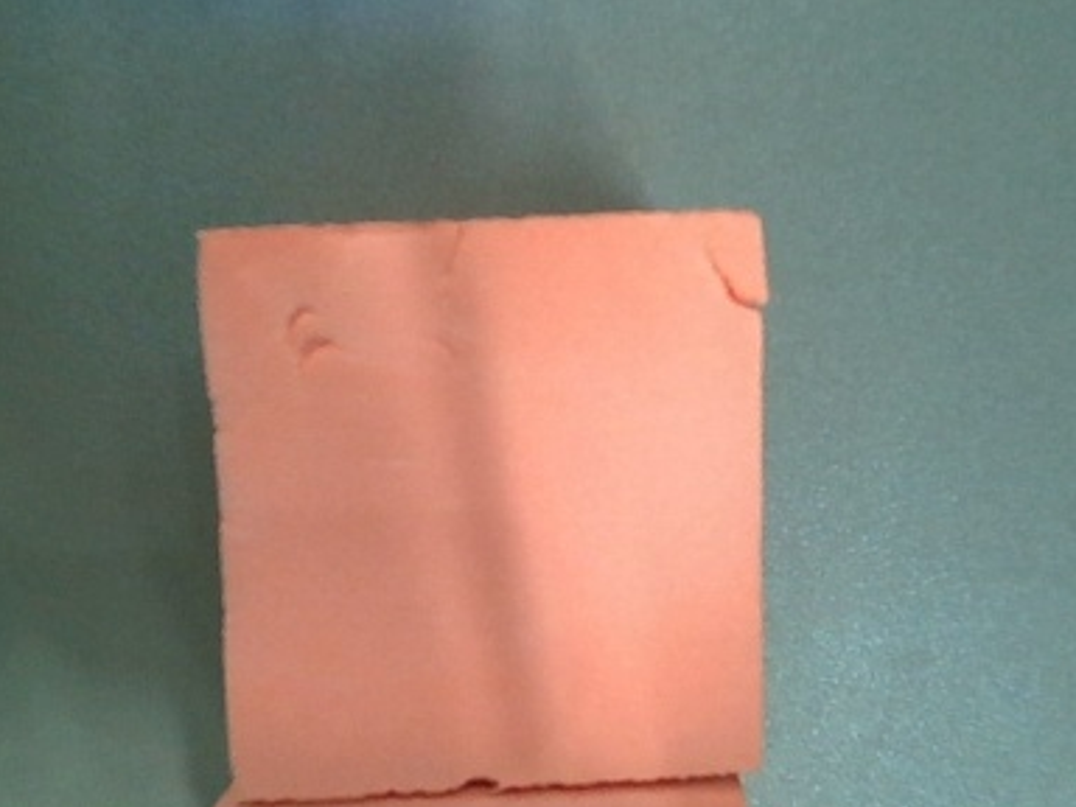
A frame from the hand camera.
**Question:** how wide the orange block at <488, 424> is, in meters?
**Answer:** 0.057 m.

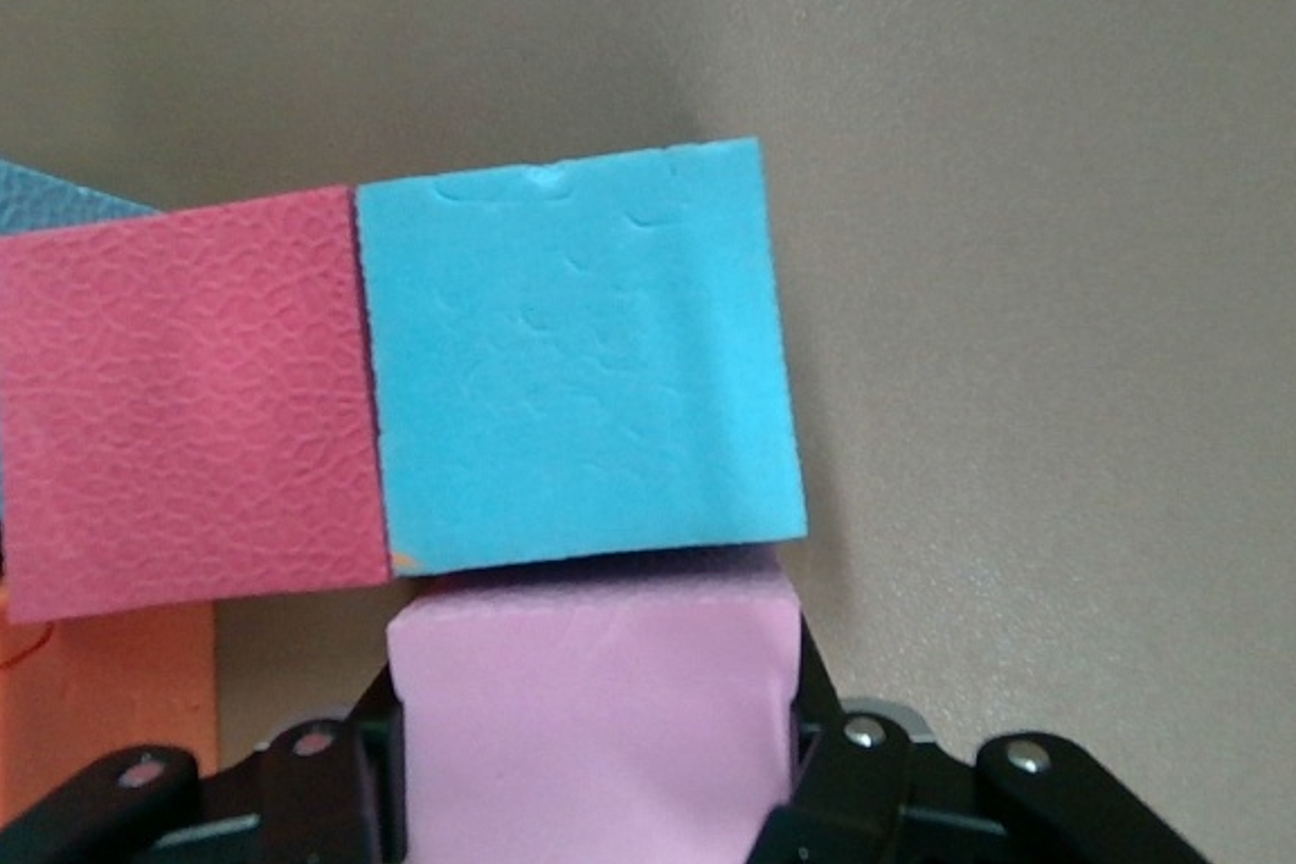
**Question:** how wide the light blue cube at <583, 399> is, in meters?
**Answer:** 0.059 m.

